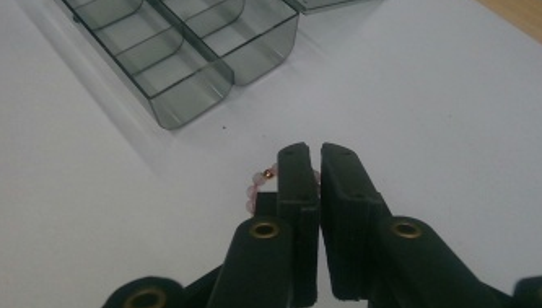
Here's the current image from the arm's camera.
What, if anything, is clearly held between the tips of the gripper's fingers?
Nothing can be clearly seen held between the fingertips, though a beaded loop lies partly hidden behind them.
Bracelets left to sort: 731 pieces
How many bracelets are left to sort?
There are 731 pieces left to sort.
Please verify whether the lens is less than 0.6 meters from the spot near (178, 44). Return a boolean.
True
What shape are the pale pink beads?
The pale pink beads are round.
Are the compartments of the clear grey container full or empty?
The visible ones look empty
the point at (207, 245) vs the point at (414, 140), which is further away
point at (414, 140)
